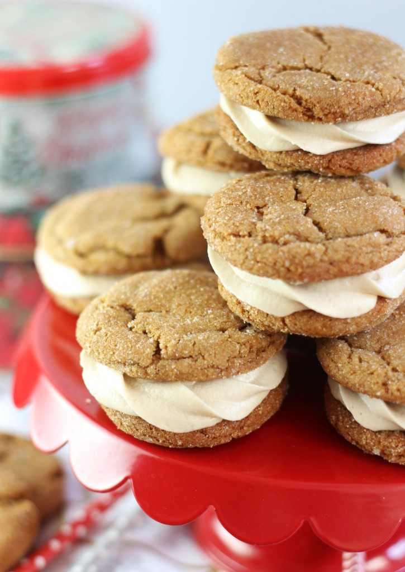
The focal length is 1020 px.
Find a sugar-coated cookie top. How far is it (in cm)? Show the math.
Location: (172, 330)
Edges: (80, 316), (282, 343)
Apparent size = √((282 − 80)² + (343 − 316)²) = 204 px
True size ≈ 6.7 cm
Distance = focal length × true size ÷ apparent size = 1020 × 6.7 ÷ 204 = 33.5 cm
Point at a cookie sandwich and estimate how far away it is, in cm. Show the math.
Location: (180, 361)
Edges: (80, 316), (279, 405)
Apparent size = √((279 − 80)² + (405 − 316)²) = 218 px
True size ≈ 7.2 cm
Distance = focal length × true size ÷ apparent size = 1020 × 7.2 ÷ 218 = 33.7 cm
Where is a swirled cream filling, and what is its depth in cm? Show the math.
Location: (183, 395)
Edges: (92, 395), (281, 381)
Apparent size = √((281 − 92)² + (395 − 381)²) = 190 px
True size ≈ 6.2 cm
Distance = focal length × true size ÷ apparent size = 1020 × 6.2 ÷ 190 = 33.3 cm
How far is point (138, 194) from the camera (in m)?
0.44
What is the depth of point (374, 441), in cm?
33.4
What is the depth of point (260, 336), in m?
0.34
